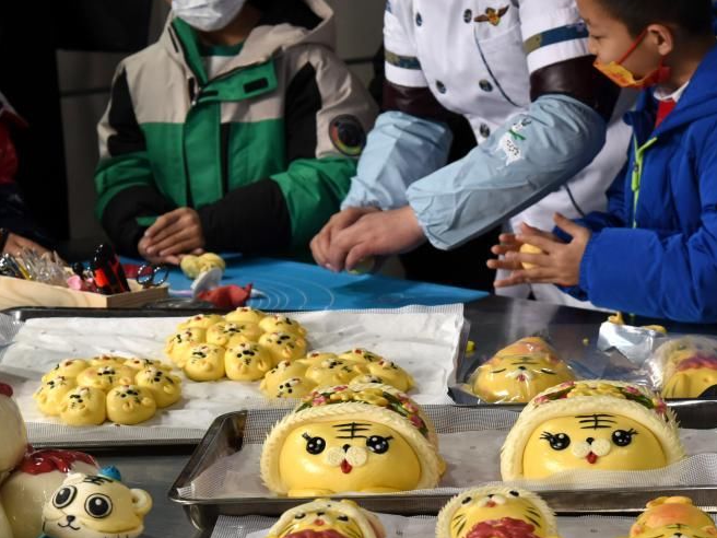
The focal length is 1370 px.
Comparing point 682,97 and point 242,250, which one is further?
point 242,250

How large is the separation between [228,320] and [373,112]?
4.05 feet

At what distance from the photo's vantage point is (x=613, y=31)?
2.16m

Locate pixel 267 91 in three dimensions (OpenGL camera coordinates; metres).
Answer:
(-0.20, 0.39, -3.01)

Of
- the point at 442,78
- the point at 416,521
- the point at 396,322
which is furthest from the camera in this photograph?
the point at 442,78

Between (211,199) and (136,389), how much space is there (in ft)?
4.61

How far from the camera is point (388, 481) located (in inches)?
50.7

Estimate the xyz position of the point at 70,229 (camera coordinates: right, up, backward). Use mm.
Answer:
(-908, 126, -4307)

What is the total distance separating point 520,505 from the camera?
3.72ft

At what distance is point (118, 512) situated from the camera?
1.19 m

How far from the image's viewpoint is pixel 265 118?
9.97 feet

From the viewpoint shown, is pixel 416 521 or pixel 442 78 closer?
pixel 416 521

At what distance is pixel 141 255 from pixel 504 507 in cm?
179

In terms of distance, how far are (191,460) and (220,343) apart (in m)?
0.52

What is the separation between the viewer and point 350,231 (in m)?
2.47

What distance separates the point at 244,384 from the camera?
1.84 meters

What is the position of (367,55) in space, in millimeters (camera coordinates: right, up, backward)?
(32, 734, -4719)

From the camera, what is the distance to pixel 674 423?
4.43ft

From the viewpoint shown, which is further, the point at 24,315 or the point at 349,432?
the point at 24,315

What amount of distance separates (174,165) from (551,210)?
0.88 m

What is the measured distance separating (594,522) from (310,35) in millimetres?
1941

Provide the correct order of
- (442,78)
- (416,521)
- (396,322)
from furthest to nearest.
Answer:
(442,78), (396,322), (416,521)

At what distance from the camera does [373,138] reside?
9.06ft
